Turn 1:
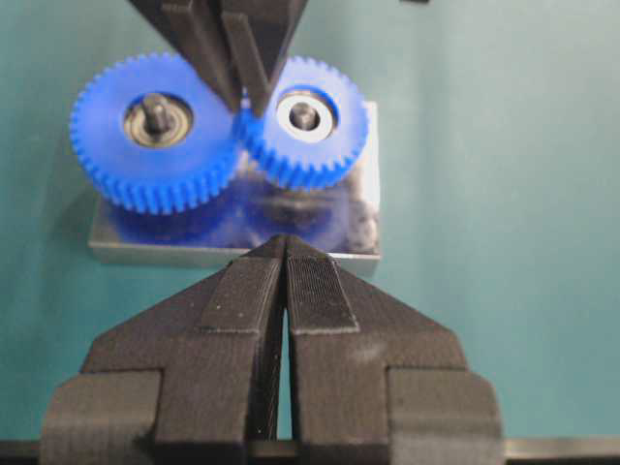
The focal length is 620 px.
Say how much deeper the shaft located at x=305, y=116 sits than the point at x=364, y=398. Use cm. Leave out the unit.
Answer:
19.4
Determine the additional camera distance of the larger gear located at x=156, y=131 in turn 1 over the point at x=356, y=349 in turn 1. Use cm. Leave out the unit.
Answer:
18.7
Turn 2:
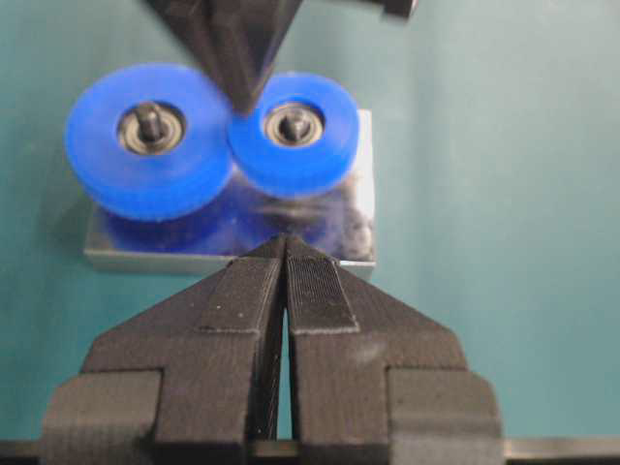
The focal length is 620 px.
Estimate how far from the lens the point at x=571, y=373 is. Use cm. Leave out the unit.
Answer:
30.6
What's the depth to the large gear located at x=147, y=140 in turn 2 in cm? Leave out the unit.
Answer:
29.0
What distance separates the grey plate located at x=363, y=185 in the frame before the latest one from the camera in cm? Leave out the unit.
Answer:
32.6
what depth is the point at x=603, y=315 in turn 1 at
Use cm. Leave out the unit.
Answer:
32.0
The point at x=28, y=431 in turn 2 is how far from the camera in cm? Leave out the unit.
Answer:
28.5
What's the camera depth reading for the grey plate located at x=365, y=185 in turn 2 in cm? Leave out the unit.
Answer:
32.8
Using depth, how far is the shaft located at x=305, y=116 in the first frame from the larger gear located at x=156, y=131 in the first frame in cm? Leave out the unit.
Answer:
7.0
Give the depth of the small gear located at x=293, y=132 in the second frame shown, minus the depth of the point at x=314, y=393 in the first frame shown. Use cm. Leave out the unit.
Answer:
19.0
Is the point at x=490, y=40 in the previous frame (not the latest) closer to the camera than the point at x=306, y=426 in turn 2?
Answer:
no
